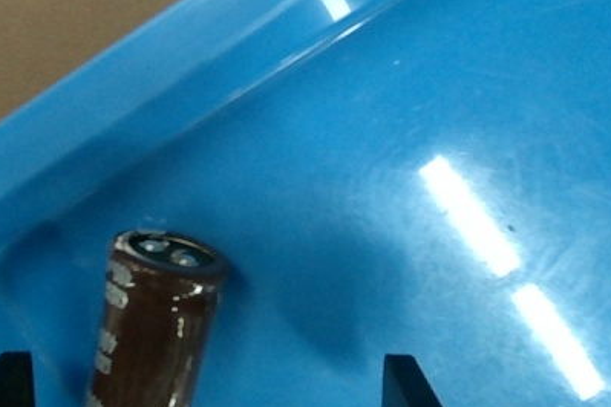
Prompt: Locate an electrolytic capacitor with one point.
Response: (x=144, y=387)

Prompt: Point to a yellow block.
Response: yellow block not visible

